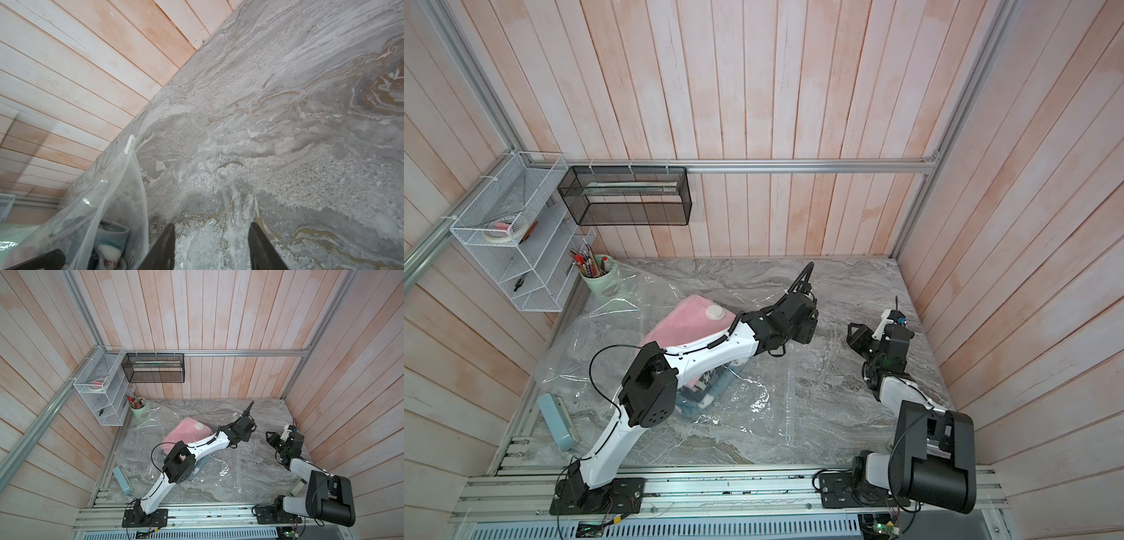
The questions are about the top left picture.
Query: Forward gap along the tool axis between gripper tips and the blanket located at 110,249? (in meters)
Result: about 0.103 m
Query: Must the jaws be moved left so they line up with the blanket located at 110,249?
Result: yes
